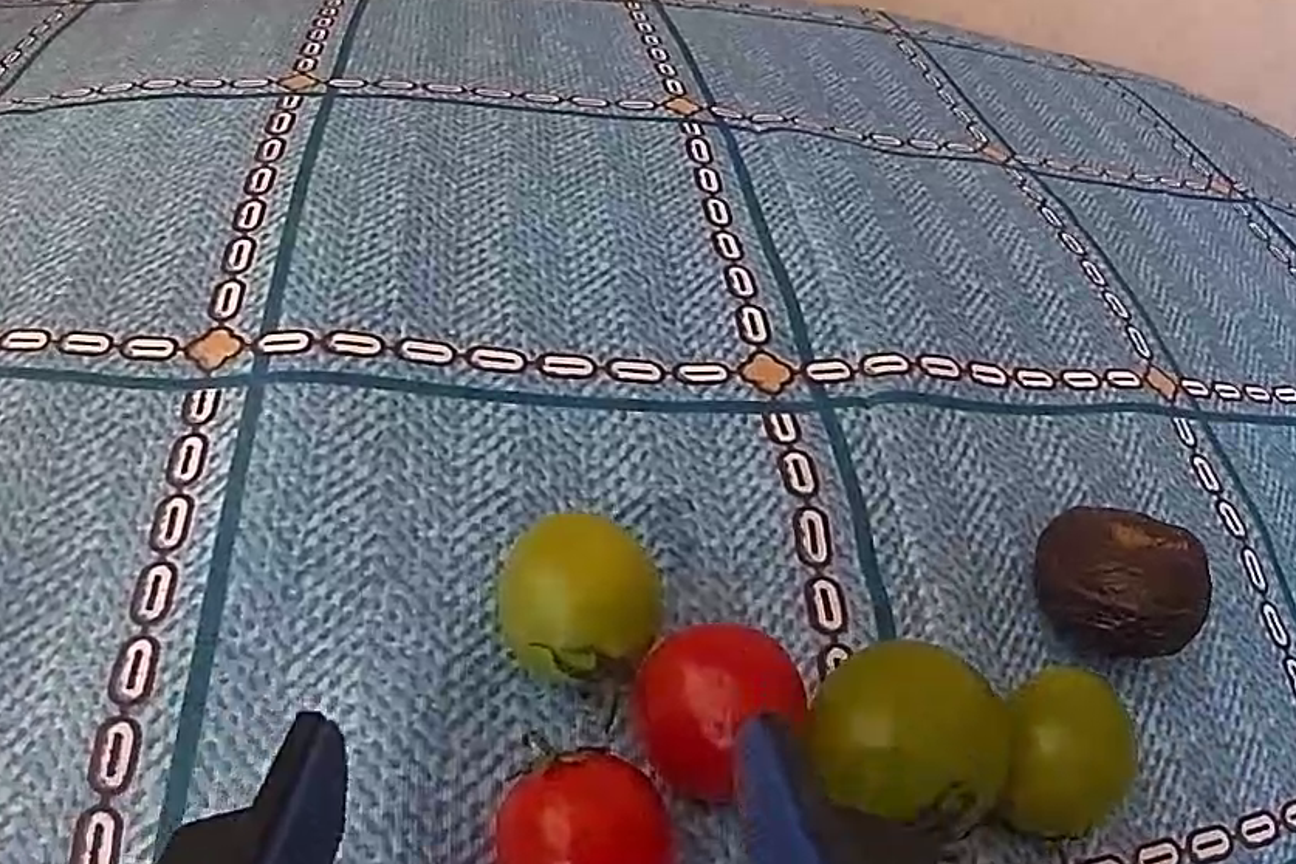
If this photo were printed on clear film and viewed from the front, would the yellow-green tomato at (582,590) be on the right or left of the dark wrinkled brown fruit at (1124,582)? Left
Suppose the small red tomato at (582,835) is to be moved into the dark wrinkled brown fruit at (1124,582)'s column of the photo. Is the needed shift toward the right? Yes
